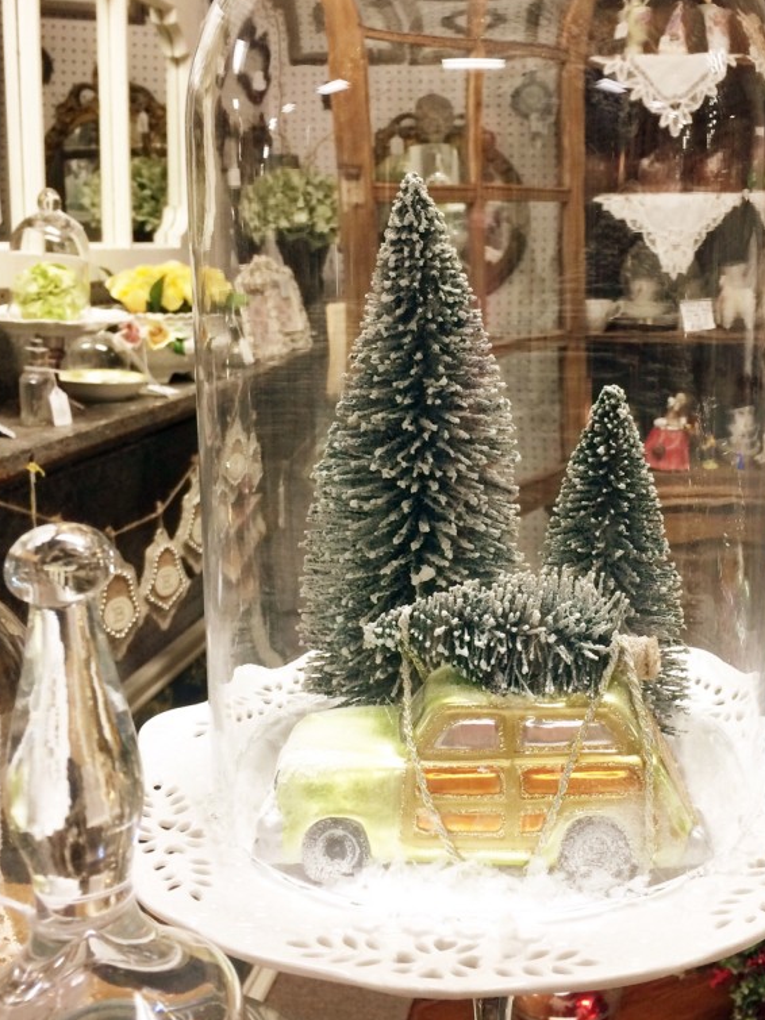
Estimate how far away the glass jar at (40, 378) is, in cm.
159.6
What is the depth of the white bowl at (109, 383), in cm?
174.1
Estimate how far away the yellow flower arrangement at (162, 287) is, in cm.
204.9
